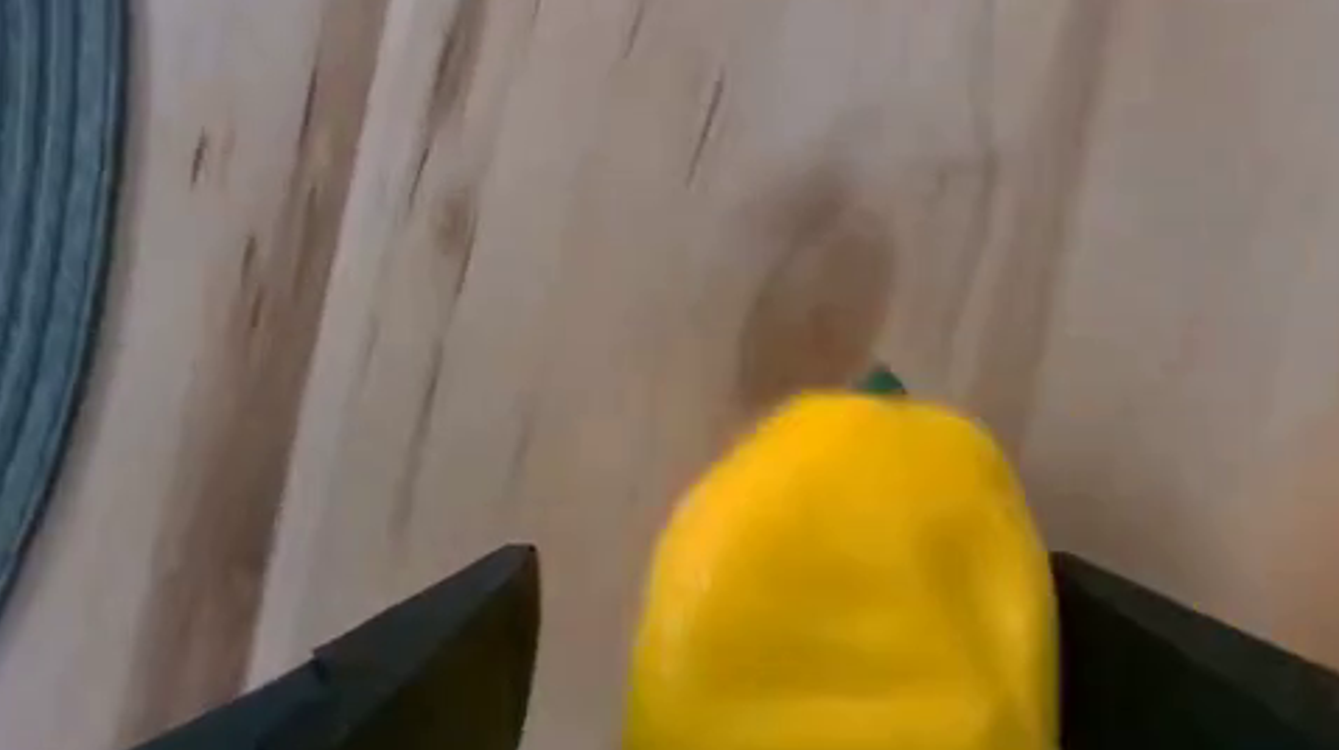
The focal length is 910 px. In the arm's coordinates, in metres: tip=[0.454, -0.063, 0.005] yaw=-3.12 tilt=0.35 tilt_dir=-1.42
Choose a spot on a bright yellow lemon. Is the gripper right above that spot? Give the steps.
Bright yellow lemon: pixel (844, 659)
Spot straight below the gripper: (801, 594)
Gap right in the picture ≈ 0.003 m
Gap up in the picture ≈ -0.002 m
Picture right, in the arm's axes = (cos(yaw), sin(yaw)) = (cos(-3.12), sin(-3.12)) = (-1.000, -0.022)
Picture up, in the arm's axes = (-sin(yaw), cos(yaw)) = (0.022, -1.000)
Move = gap right × picture right + gap up × picture up = 0.003 × (-1.000, -0.022) + (-0.002) × (0.022, -1.000) = (-0.003, 0.002) m
Goal = tip + move = (0.454, -0.063) + (-0.003, 0.002) = (0.451, -0.061) m
Distance to move = √((-0.003)² + 0.002²) = 0.004 m
Lined up (within 0.02 m)? 0.004 < 0.02, so yes
